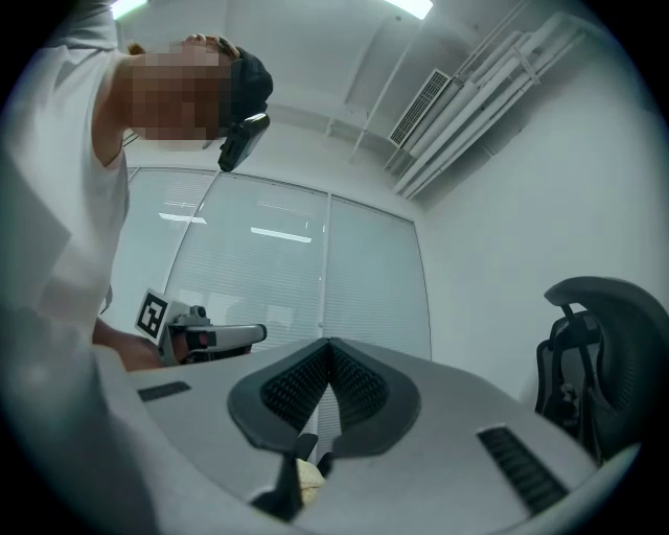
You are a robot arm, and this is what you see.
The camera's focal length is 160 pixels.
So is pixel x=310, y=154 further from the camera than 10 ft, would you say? No.
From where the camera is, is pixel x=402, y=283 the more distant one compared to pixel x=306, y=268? Yes.
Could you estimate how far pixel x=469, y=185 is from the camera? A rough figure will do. Somewhere near 4 ft.
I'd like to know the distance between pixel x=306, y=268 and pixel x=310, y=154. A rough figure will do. Just about 5 ft.
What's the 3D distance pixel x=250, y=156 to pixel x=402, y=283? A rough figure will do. 7 ft
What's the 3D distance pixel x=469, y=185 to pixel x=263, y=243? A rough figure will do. About 7 ft apart.
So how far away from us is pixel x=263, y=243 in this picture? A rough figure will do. 4 ft, roughly.
